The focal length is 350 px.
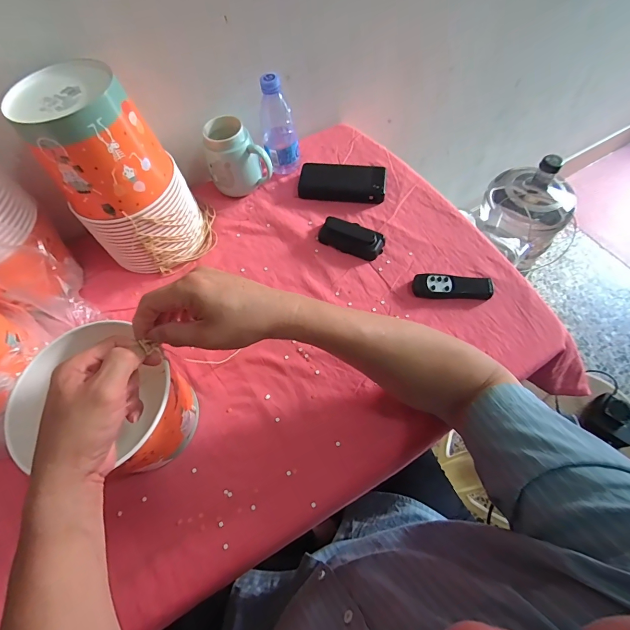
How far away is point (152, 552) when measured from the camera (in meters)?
0.40

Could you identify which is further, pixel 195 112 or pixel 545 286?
pixel 545 286

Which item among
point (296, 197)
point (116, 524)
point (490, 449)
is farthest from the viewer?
point (296, 197)

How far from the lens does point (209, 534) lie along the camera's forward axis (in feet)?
1.35

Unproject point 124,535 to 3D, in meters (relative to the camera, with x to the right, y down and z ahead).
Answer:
(-0.224, 0.259, 0.415)

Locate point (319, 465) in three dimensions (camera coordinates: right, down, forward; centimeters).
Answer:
(0.6, 18.7, 43.8)

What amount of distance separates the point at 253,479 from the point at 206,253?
371 mm

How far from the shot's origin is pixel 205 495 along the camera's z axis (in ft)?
1.41

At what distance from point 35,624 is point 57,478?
0.10 meters

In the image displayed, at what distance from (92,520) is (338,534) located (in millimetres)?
445

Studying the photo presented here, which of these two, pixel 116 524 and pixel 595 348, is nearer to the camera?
pixel 116 524

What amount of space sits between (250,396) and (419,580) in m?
0.28

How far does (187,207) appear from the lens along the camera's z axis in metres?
0.58

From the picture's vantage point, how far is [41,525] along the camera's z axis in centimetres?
25.7

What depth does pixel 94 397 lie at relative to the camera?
280 millimetres

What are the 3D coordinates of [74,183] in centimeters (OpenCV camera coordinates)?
(-30.4, -16.6, 44.6)

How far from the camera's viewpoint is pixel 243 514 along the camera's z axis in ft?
1.37

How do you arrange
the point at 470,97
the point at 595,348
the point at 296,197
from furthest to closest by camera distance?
the point at 595,348
the point at 470,97
the point at 296,197

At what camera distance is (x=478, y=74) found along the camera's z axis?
1.00 metres

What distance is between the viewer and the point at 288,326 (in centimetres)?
33.9

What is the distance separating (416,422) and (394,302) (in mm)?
179

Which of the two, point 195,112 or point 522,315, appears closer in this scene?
point 522,315

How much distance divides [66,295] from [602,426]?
38.65 inches
